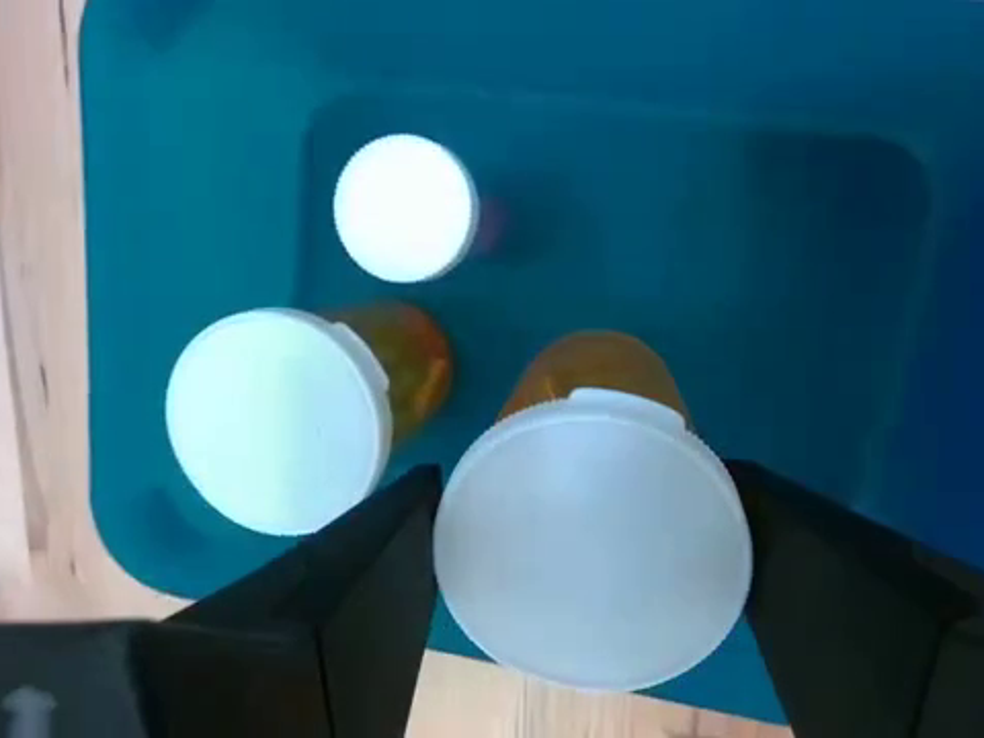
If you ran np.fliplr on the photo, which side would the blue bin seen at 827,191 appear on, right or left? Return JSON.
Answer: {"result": "left"}
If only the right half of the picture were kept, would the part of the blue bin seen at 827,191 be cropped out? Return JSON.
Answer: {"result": "no"}
